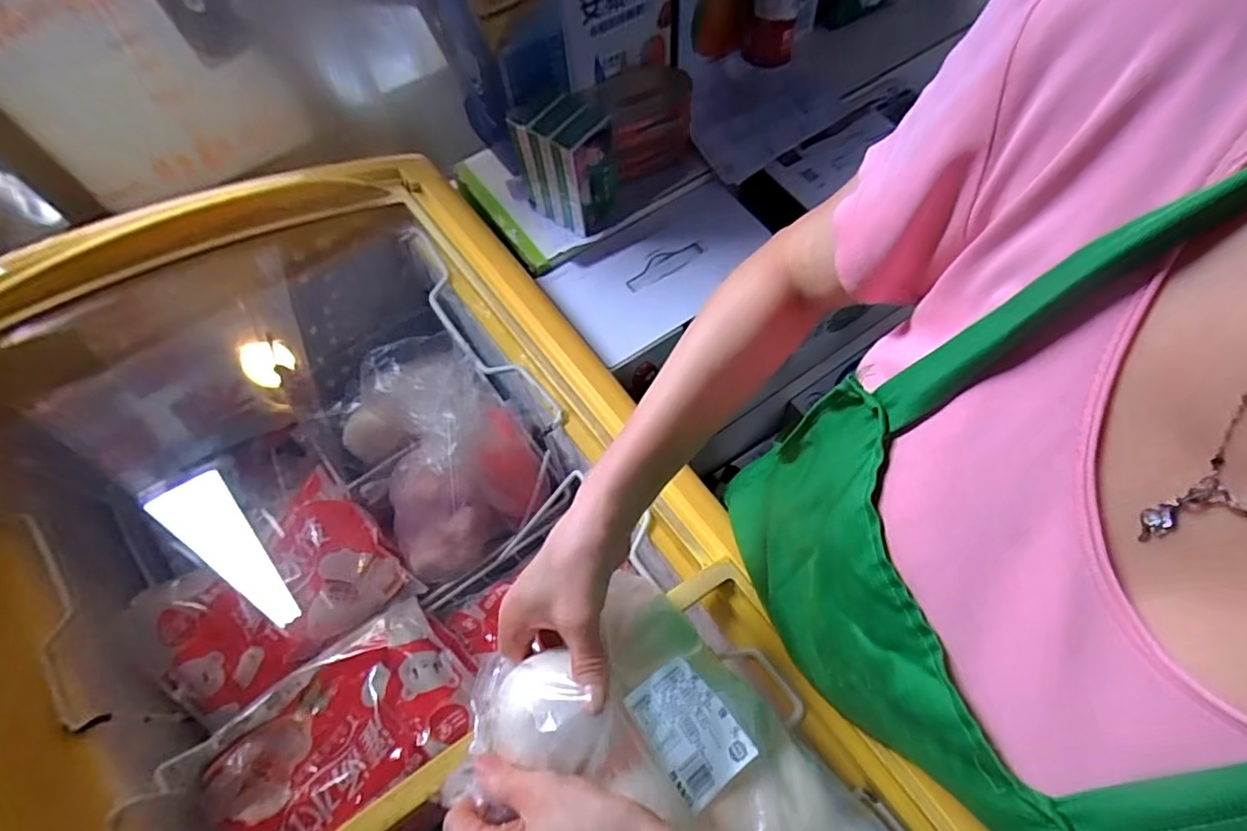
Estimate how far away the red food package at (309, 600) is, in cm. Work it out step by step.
Edges: (158, 678), (376, 523)
Real size ~ 28.2 cm
Apparent size = sqrt((376 - 158)**2 + (678 - 523)**2) = 267 px
Focal length ~ 590 px
Distance from the camera = focal length * real size / apparent size = 590 * 28.2 / 267 = 62.3 cm
